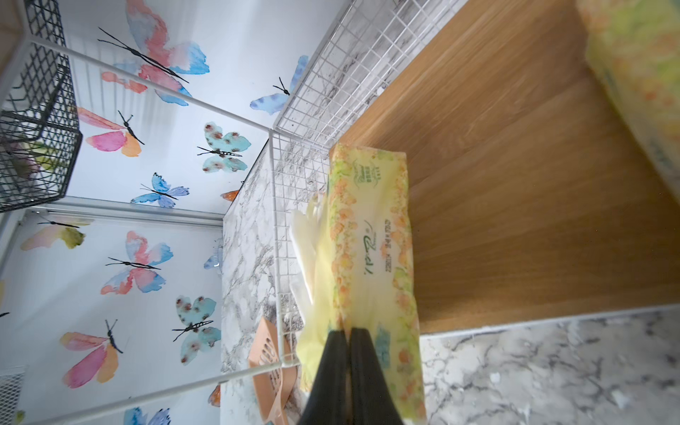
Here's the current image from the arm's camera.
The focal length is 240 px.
> Using depth, how far is point (581, 61) from point (456, 78)?
65 mm
> Compare the depth of point (327, 355) and point (456, 78); which is closer to the camera?
Point (327, 355)
> I'd like the distance from the camera to point (449, 121).
166 mm
> I'd like the distance from the camera to point (162, 248).
623 mm
> How far off is point (287, 387) from whoever took this picture?
288 mm
> Point (531, 240) is how far from the camera?
123 mm
> So how far away from us is point (581, 61) in this picture?
116 mm
> What's the straight distance from point (287, 387) over to point (327, 355)?
269 mm
